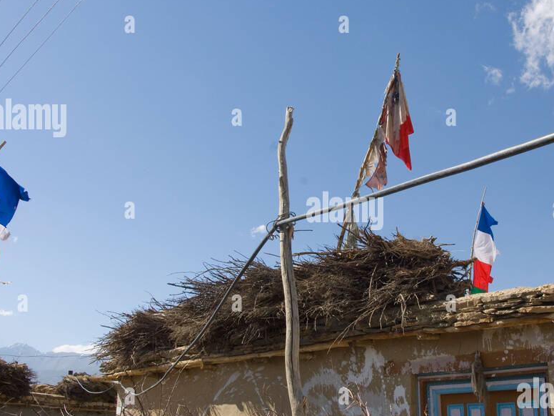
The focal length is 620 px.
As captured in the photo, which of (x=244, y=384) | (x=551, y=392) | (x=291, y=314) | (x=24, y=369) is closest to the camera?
(x=291, y=314)

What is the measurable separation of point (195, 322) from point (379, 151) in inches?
146

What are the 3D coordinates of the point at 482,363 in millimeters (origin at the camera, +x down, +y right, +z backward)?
(1529, 2016, -5822)

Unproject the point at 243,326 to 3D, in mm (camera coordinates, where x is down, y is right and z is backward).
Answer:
(1553, -438, -8097)

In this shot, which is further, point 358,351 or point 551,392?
point 358,351

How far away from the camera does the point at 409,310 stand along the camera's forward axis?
20.8 ft

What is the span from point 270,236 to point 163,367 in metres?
5.18

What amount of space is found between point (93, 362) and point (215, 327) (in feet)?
11.7

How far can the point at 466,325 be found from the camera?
582 cm

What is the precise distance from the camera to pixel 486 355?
5815 millimetres

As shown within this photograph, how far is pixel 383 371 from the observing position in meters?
6.63

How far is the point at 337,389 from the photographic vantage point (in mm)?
6974

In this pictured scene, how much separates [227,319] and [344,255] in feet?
6.09

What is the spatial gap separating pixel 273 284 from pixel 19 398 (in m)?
9.31

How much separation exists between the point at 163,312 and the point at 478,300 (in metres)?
5.42

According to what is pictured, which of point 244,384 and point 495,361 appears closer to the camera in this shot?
point 495,361

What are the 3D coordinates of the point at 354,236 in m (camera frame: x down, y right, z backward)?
(0.36, 0.97, -7.66)

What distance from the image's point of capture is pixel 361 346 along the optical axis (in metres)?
6.91

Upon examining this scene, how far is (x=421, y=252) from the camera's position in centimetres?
686

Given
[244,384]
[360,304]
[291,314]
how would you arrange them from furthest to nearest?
1. [244,384]
2. [360,304]
3. [291,314]

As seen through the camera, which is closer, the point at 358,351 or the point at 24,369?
the point at 358,351

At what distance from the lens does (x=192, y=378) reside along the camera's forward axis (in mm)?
9049

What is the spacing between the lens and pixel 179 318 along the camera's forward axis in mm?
8932
